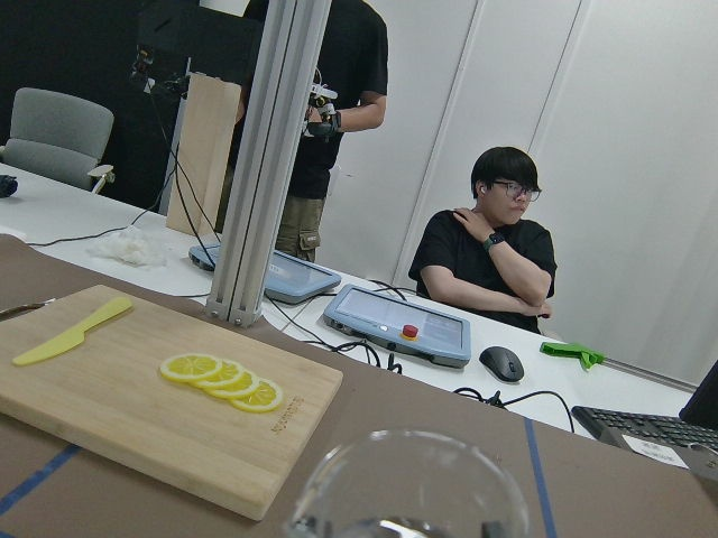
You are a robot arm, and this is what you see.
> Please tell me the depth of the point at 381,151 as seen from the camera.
About 249.1 cm.
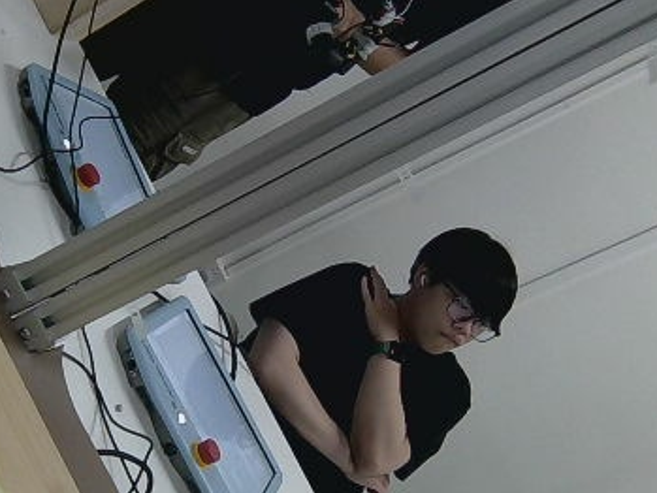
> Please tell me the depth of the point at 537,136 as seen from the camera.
About 243.6 cm.
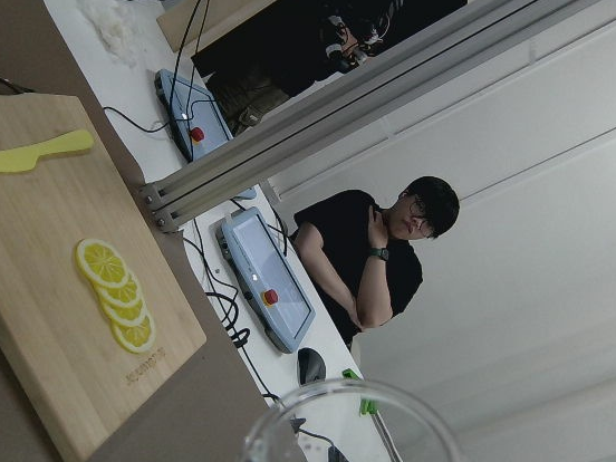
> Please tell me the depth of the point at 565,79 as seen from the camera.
About 224.2 cm.
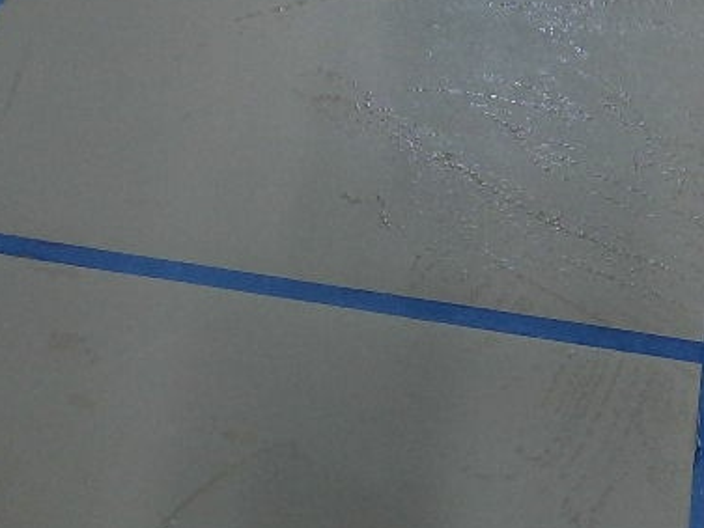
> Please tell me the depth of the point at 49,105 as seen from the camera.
About 46.6 cm.
